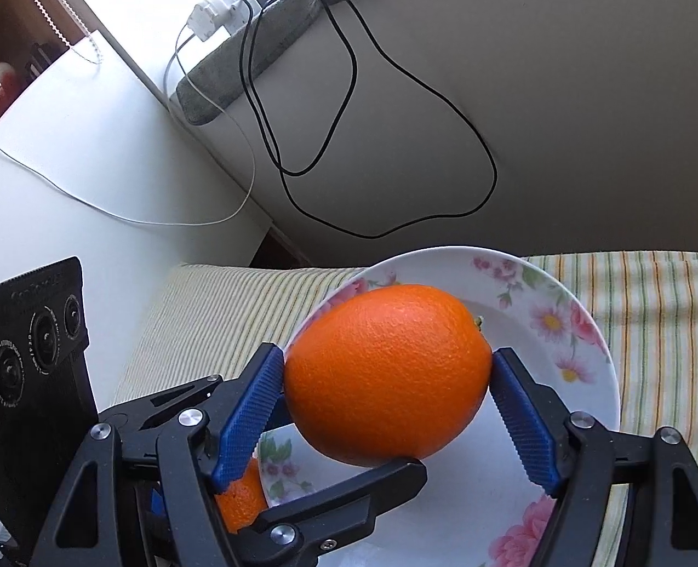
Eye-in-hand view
So how far away from us is the surface at (520, 404) in this picture?
Approx. 82mm
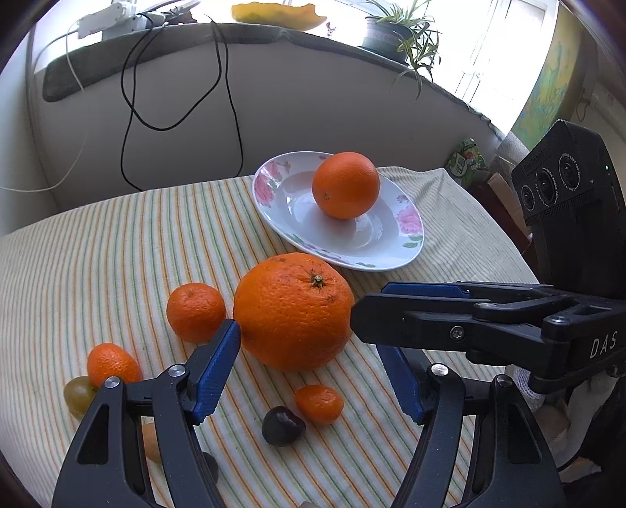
So how far away from us is the surface at (448, 160) in this picture?
Approx. 755mm
